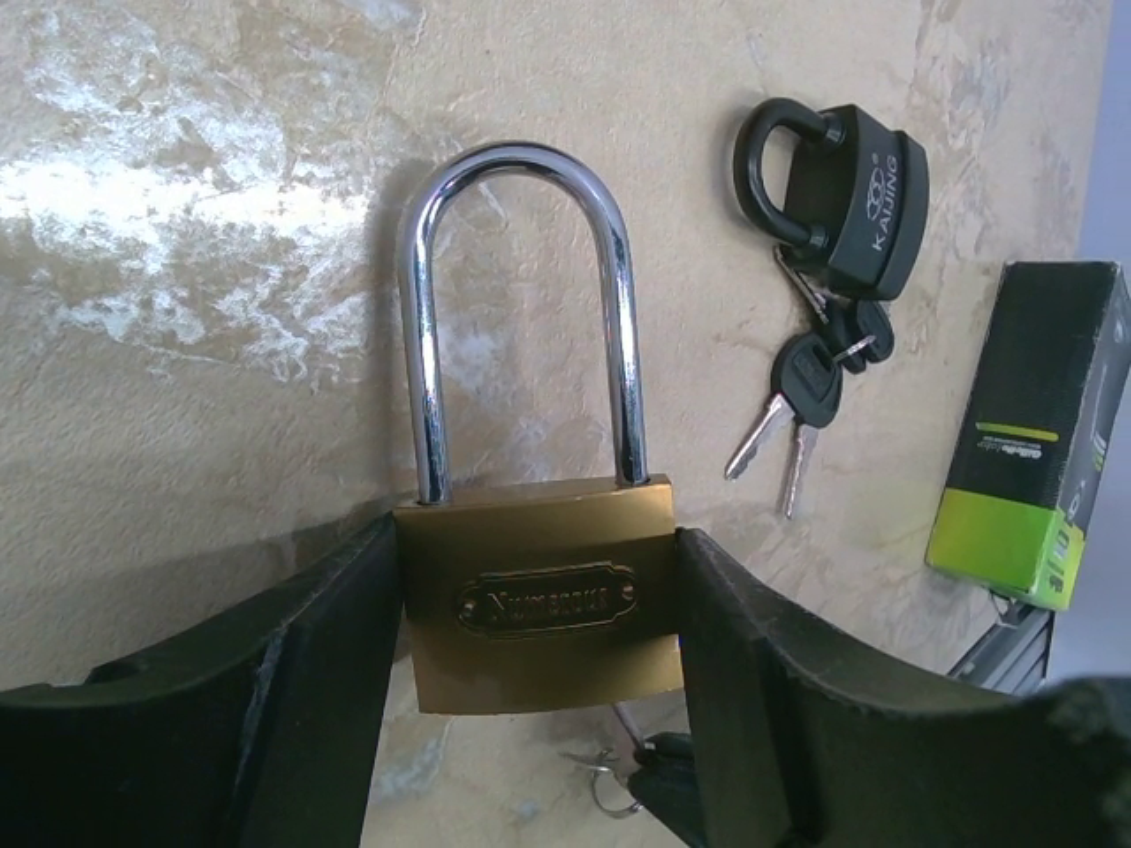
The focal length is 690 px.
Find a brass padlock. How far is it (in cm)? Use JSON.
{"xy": [539, 583], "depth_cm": 13.6}
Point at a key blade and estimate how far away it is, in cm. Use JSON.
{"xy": [774, 416], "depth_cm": 24.4}
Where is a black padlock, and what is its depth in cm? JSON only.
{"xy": [850, 225], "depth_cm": 22.0}
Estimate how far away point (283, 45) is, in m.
0.122
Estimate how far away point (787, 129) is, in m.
0.229
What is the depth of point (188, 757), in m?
0.062
